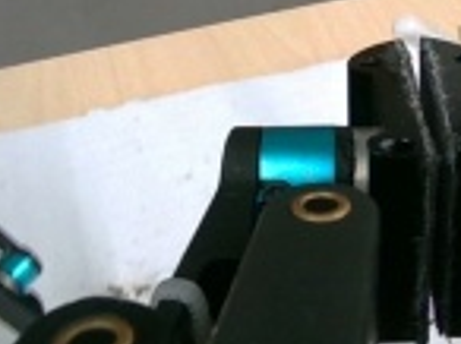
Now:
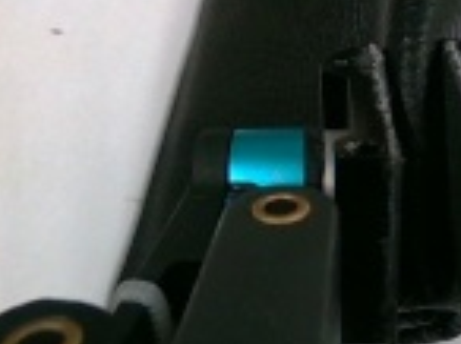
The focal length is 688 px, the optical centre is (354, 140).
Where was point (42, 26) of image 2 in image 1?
out of view
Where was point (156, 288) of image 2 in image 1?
on the gripper
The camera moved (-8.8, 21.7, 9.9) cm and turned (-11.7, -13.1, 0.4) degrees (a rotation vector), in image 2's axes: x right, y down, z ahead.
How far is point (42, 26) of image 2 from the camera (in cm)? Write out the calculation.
In image 1: out of view, so can't triangulate
Estimated depth ≈ 20.9 cm
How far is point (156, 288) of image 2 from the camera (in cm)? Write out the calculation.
In image 1: it moves with the camera, so can't triangulate
Estimated depth ≈ 7.4 cm
